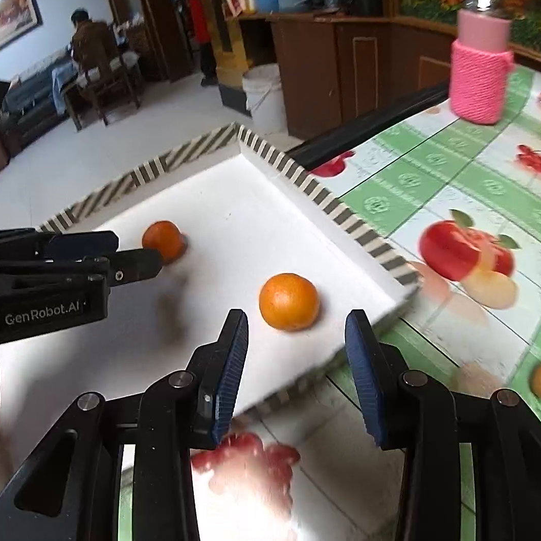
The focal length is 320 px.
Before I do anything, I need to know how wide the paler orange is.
approx. 3.5 centimetres

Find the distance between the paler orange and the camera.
approx. 16.8 centimetres

